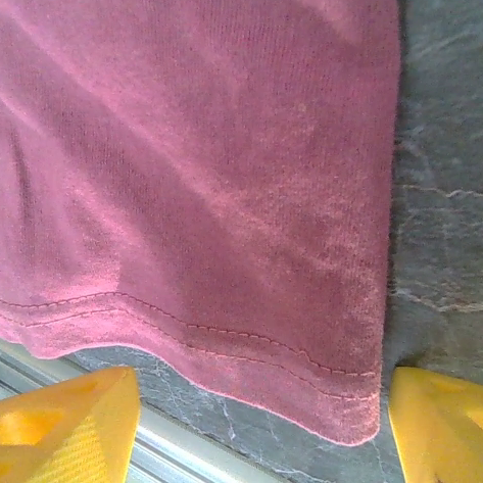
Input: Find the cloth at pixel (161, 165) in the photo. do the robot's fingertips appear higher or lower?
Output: lower
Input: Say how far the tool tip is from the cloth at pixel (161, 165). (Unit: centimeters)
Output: approx. 5.5 centimeters
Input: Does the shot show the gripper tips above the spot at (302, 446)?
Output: yes
